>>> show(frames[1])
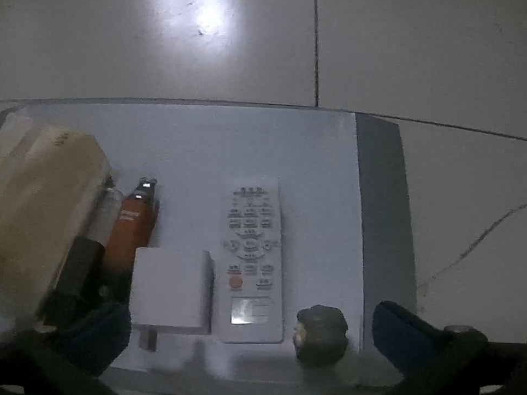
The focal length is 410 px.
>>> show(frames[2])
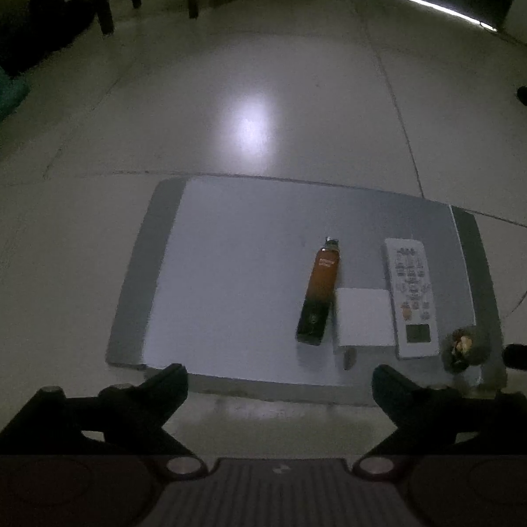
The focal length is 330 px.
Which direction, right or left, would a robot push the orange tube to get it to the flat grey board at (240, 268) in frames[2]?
left
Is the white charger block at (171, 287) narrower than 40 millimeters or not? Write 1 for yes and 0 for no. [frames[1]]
0
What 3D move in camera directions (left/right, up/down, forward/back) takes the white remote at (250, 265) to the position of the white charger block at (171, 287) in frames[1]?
58 millimeters left; 14 millimeters down; 17 millimeters back
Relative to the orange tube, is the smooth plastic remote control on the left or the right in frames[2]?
right
